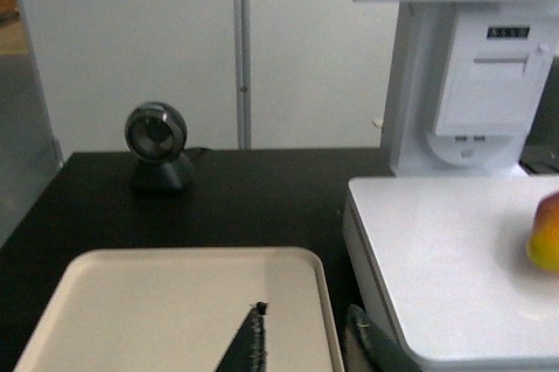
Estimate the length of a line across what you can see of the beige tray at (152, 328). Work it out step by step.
Actual size ≈ 30.0 cm
Opposite edges: (35, 330), (333, 327)
Apparent size = sqrt((333 - 35)^2 + (330 - 327)^2) = 298 px
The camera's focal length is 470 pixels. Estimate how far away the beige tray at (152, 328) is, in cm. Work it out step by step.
Distance = focal length * actual size / apparent size = 470 * 30.0 / 298 = 47.3 cm
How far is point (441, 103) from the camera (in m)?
0.57
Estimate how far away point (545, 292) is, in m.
0.40
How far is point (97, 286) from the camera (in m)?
0.54
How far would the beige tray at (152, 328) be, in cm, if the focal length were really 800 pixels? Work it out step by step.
Distance = focal length * actual size / apparent size = 800 * 30.0 / 298 = 80.5 cm
